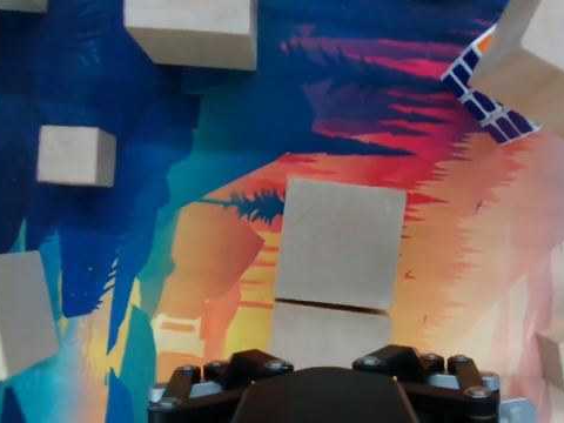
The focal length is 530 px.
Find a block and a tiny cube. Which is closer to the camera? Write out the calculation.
Block: at (1, 336), depth ≈ 25.1 cm
Tiny cube: at (78, 147), depth ≈ 27.8 cm
Depths: 25.1 < 27.8
Closer to the camera: block
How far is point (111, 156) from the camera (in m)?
0.300
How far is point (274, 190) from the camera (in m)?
0.315
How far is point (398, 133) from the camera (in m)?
0.320
